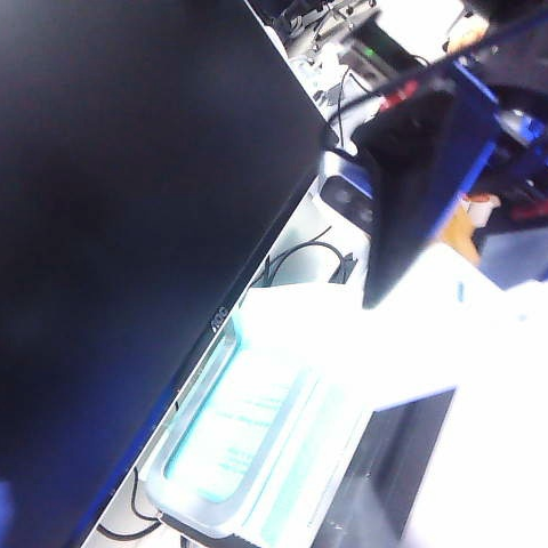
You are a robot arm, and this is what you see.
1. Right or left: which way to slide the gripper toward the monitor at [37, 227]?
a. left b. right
a. left
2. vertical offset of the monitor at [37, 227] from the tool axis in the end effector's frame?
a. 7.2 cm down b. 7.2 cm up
a. 7.2 cm down
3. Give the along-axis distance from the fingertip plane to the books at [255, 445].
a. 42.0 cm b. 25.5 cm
b. 25.5 cm
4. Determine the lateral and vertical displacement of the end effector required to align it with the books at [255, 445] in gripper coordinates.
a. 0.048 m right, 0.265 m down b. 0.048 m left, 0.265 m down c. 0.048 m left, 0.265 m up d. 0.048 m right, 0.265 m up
a. 0.048 m right, 0.265 m down
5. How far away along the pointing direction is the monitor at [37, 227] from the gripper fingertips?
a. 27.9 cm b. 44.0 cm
a. 27.9 cm
